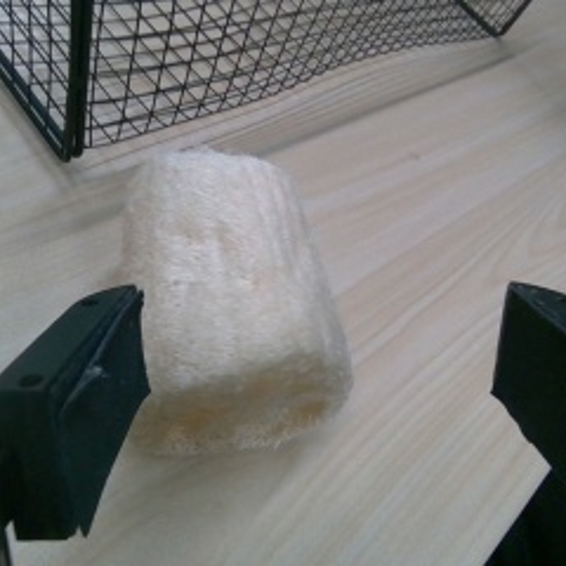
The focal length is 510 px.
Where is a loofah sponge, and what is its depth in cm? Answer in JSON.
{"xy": [244, 345], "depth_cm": 11.6}
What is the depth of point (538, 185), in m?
0.31
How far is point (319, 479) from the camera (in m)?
0.17
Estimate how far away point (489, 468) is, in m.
0.20
